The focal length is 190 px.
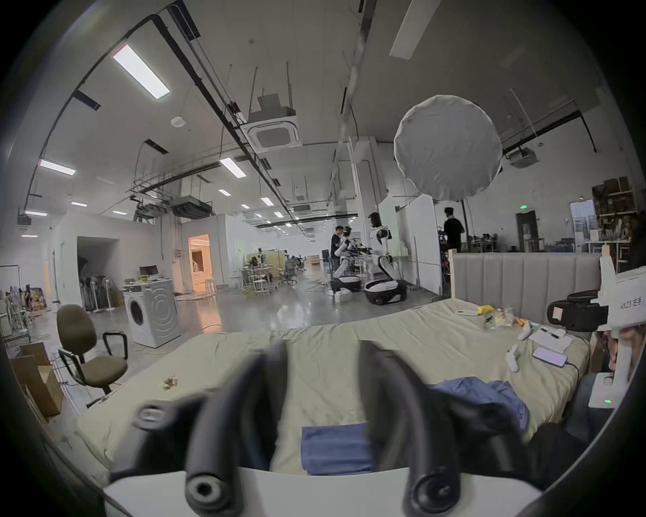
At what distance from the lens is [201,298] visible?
214.80 inches

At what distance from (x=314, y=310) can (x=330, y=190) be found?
647.1 cm

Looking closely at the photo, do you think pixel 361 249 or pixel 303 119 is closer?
pixel 361 249

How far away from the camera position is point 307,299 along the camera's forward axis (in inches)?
173.37

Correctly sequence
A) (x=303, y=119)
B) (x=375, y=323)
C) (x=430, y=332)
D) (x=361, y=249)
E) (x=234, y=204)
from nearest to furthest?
(x=430, y=332), (x=375, y=323), (x=361, y=249), (x=303, y=119), (x=234, y=204)

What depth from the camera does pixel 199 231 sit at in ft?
22.34

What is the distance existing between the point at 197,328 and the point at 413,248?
14.626ft

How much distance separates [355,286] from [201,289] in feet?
20.32

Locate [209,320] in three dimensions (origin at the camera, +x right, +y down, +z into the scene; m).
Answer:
(-2.199, 1.195, 3.178)

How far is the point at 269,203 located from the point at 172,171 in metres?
4.53

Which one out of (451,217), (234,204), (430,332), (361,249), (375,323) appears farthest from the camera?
(234,204)

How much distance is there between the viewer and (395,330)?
3.262 feet

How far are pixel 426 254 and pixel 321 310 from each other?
217.3cm

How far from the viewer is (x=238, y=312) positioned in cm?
374.9

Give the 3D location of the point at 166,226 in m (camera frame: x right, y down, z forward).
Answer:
(-6.454, -1.343, 6.094)

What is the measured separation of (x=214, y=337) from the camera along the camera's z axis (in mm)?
1106

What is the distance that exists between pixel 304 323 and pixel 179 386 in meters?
2.34

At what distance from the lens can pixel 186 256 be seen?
6.67 m

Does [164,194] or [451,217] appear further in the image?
[164,194]

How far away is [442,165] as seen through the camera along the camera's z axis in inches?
45.07

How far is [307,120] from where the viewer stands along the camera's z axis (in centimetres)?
503.6

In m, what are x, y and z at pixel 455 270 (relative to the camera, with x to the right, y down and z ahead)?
(1.013, 0.083, 1.242)

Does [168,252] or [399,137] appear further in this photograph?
[168,252]
